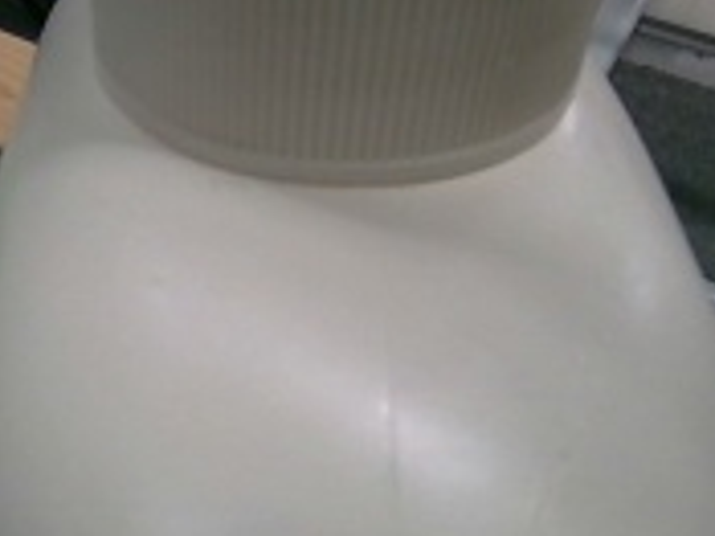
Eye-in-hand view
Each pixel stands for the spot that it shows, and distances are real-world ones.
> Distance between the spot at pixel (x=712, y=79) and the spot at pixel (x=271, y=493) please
1554 millimetres.
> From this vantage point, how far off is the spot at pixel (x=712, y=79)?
1483 millimetres.
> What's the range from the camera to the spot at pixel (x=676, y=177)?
1337 millimetres.
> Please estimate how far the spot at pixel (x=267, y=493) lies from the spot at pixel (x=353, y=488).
6 millimetres.
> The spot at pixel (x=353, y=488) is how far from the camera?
60 millimetres.
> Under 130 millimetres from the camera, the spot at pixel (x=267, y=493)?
Yes.
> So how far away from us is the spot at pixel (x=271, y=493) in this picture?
59 millimetres.
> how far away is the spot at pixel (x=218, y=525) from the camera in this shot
58 millimetres.
